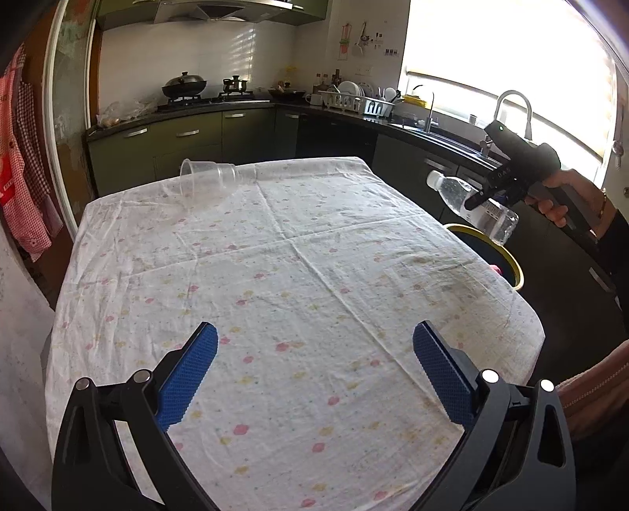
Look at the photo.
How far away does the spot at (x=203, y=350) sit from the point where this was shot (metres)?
0.092
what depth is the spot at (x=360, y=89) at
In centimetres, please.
131.9
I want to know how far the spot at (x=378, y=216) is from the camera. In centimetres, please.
37.7
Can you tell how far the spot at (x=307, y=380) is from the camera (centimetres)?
16.7
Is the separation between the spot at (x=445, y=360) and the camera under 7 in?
Yes
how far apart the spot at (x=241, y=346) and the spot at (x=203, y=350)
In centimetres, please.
9.6
